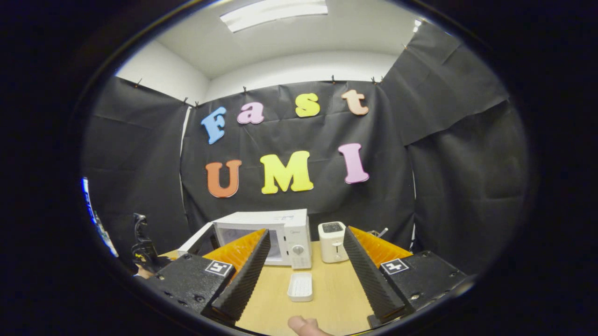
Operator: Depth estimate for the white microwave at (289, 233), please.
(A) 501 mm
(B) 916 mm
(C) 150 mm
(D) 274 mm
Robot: A
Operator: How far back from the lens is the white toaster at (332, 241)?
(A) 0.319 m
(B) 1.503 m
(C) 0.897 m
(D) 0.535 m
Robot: D
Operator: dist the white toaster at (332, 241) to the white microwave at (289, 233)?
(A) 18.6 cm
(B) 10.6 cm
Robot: A
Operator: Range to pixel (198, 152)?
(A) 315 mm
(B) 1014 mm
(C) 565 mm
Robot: B
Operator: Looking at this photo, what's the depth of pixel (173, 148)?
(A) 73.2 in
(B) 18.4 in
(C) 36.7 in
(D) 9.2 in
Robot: C
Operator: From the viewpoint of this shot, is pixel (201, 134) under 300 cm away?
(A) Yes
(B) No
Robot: A
